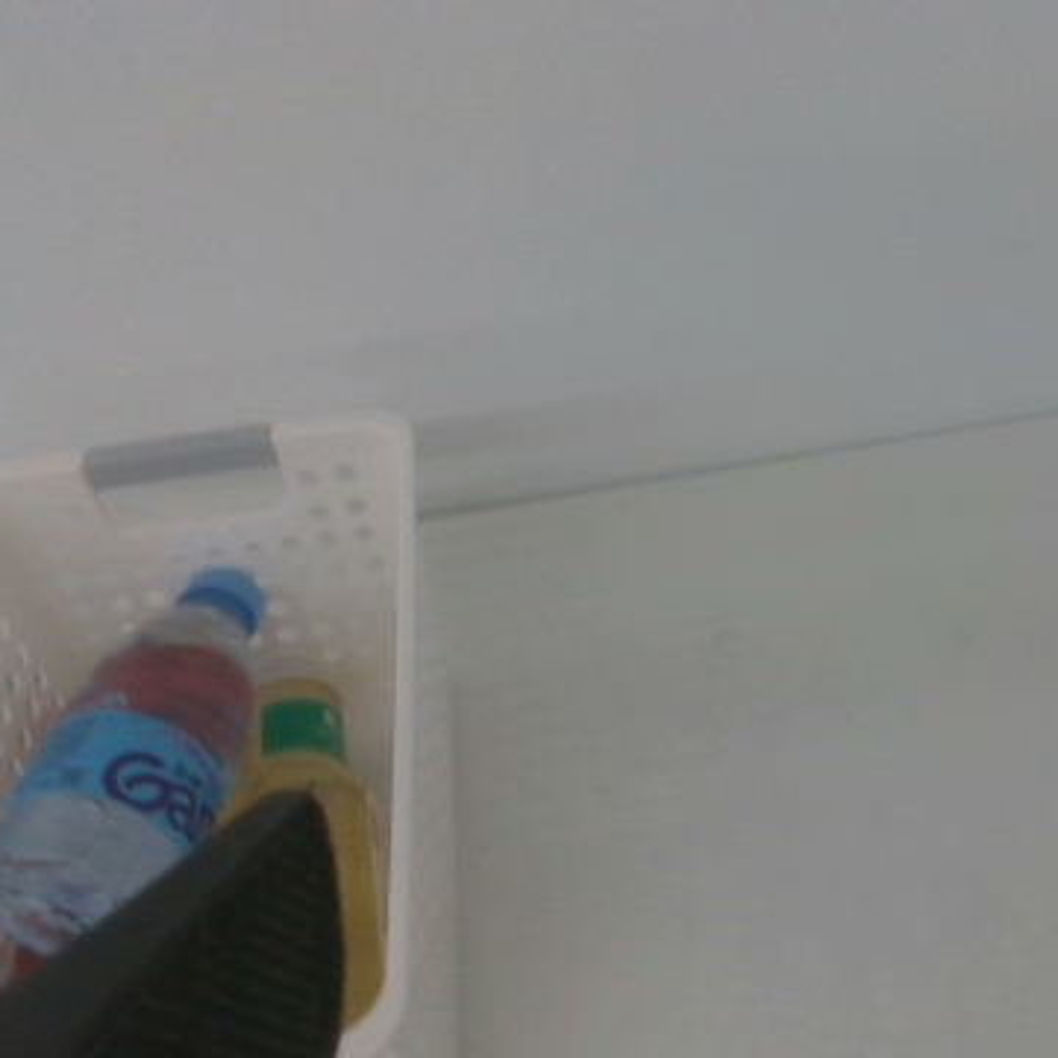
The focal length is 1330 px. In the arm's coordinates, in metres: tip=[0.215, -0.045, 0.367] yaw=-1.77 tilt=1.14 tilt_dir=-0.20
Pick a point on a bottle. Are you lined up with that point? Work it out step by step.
Bottle: pixel (113, 803)
Spot straight below the gripper: below the picture
Gap right in the picture: about -0.208 m
Gap up in the picture: about 0.190 m
Picture right, in the arm's axes = (cos(yaw), sin(yaw)) = (cos(-1.77), sin(-1.77)) = (-0.198, -0.980)
Picture up, in the arm's axes = (-sin(yaw), cos(yaw)) = (0.980, -0.198)
Move = gap right * picture right + gap up * picture up = -0.208 * (-0.198, -0.980) + 0.190 * (0.980, -0.198) = (0.227, 0.166) m
Goal = tip + move = (0.215, -0.045) + (0.227, 0.166) = (0.442, 0.121) m
Length of the move = sqrt(0.227^2 + 0.166^2) = 0.281 m
Lined up (within 0.02 m)? 0.281 >= 0.02, so no
